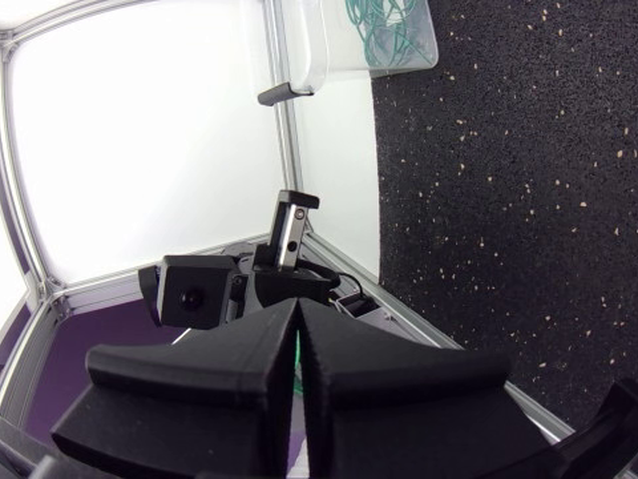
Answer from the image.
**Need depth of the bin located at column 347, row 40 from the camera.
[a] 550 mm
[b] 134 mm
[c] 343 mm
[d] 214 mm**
[d] 214 mm

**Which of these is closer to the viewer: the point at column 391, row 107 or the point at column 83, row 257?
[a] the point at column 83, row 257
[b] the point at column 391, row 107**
[b] the point at column 391, row 107

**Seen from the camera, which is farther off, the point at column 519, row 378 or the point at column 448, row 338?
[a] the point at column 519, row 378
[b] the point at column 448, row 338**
[b] the point at column 448, row 338

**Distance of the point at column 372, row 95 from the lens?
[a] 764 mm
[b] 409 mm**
[b] 409 mm

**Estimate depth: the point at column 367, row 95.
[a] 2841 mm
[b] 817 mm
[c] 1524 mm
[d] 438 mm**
[d] 438 mm

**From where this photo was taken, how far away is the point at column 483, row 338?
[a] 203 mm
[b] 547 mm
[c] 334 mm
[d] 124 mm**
[c] 334 mm

